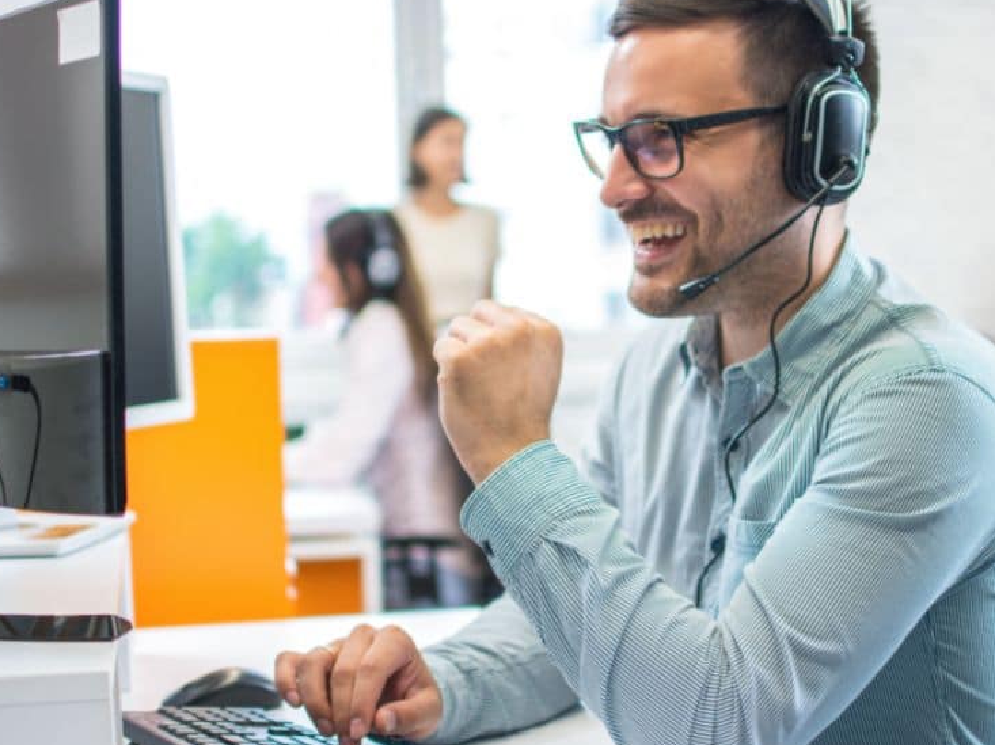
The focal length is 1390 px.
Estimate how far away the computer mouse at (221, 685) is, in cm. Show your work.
Endpoints: (163, 699), (281, 702)
Real size ≈ 9.6 cm
Size in pixels = √((281 − 163)² + (702 − 699)²) = 118 px
Depth = focal length × real size / size in pixels = 1390 × 9.6 / 118 = 113.1 cm
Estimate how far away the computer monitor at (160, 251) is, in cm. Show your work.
Endpoints: (147, 75), (160, 423)
Real size ≈ 34.5 cm
Size in pixels = √((160 − 147)² + (423 − 75)²) = 348 px
Depth = focal length × real size / size in pixels = 1390 × 34.5 / 348 = 137.8 cm
